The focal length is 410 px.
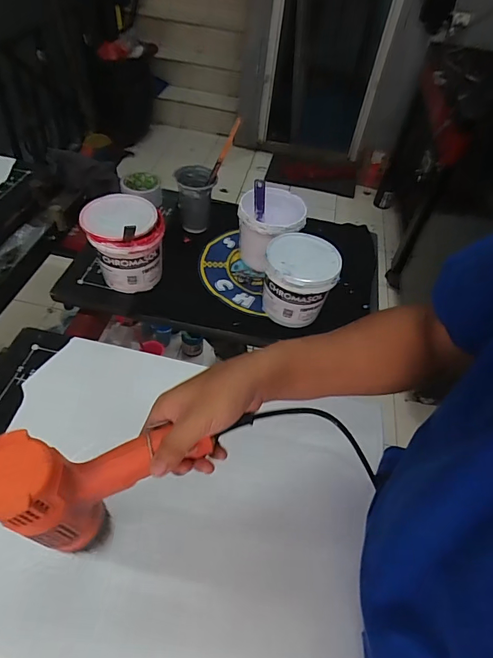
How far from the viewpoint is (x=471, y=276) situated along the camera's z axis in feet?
1.178

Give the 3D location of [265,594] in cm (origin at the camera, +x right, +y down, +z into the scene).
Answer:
(2.2, 31.2, 48.3)

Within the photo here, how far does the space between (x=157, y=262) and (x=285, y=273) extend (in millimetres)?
245

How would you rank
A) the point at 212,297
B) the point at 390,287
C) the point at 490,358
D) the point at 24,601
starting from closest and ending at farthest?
1. the point at 490,358
2. the point at 24,601
3. the point at 212,297
4. the point at 390,287

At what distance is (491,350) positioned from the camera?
1.018 feet

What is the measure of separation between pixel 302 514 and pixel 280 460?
0.074 meters

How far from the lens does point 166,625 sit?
448 mm

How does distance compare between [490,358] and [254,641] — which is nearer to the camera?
[490,358]

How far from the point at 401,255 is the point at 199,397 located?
215.2cm

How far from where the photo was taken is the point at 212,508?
0.526 m

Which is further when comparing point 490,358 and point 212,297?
point 212,297

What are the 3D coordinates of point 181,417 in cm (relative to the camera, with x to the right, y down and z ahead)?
(-5.5, 7.5, 34.6)

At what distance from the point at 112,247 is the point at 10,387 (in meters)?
0.265

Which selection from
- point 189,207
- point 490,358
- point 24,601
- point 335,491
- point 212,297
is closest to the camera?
point 490,358

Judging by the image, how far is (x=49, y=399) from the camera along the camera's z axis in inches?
24.00

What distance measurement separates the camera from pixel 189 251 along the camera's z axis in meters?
0.876

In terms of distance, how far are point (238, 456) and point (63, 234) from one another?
23.77 inches

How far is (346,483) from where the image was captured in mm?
564

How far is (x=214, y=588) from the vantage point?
18.85 inches

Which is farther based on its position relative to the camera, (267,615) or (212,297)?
(212,297)

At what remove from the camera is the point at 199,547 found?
1.646ft

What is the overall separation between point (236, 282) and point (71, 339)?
32.5 cm

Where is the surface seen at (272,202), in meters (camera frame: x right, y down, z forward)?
(0.053, -0.252, 0.822)
